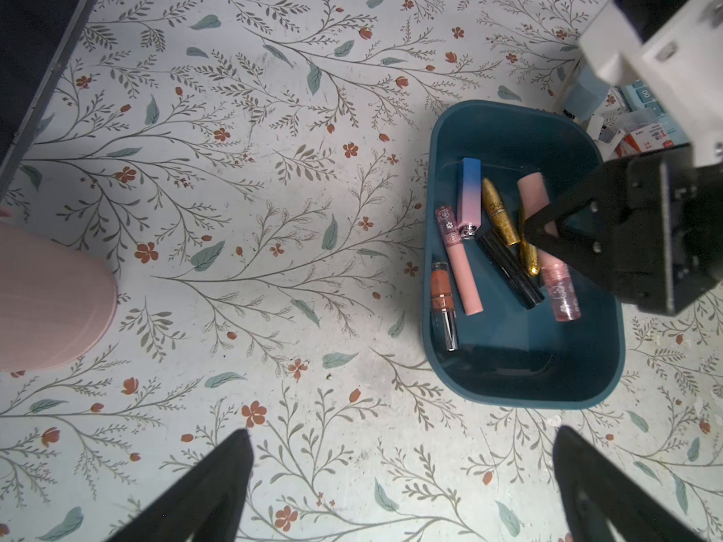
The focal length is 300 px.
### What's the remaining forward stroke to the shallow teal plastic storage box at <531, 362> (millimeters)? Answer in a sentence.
Looking down the gripper's axis, the fingertips are behind the shallow teal plastic storage box at <531, 362> by 159 mm.

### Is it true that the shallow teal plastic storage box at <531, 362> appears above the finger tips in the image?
Yes.

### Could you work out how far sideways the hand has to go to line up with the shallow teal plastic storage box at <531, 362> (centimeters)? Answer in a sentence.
Lining my fingers up with the shallow teal plastic storage box at <531, 362> takes a sideways move of 12.6 cm right.

